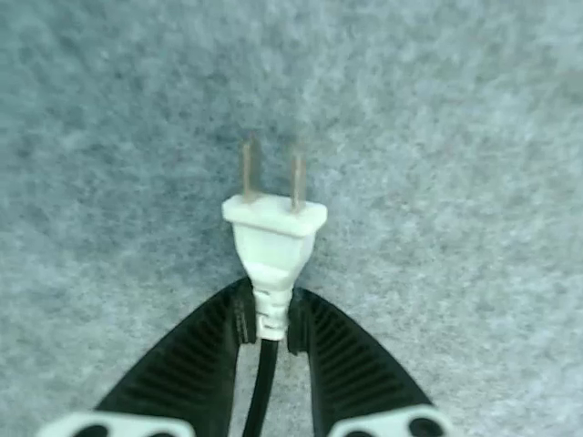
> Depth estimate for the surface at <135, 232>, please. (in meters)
0.111 m
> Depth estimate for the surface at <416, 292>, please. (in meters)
0.117 m
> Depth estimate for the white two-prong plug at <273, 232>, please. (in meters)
0.100 m
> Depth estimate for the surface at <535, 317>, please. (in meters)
0.120 m
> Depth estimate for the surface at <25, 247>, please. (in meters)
0.114 m
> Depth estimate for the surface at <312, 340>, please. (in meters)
0.101 m
